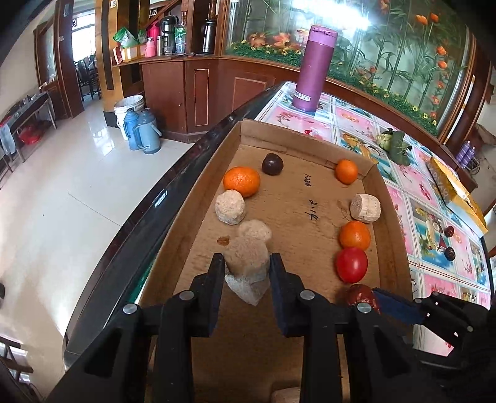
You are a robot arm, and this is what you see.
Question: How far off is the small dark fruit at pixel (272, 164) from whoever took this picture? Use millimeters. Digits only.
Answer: 210

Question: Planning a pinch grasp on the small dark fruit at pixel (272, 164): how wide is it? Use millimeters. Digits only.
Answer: 24

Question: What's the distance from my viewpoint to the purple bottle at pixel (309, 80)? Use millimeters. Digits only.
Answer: 334

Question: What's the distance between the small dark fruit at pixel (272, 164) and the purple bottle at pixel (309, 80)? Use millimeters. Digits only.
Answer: 283

